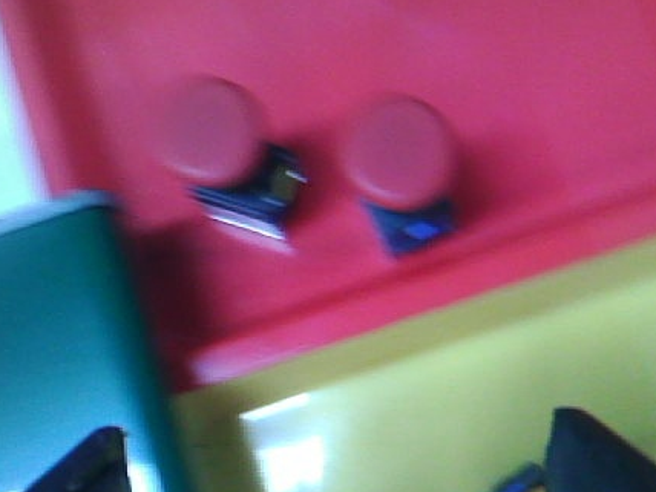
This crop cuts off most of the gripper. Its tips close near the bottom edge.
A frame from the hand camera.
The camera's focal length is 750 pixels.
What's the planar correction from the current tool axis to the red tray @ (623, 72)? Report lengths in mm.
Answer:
120 millimetres right and 36 millimetres up
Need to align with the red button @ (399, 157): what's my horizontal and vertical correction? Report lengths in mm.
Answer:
18 millimetres right and 19 millimetres up
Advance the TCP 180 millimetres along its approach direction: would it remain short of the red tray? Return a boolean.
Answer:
True
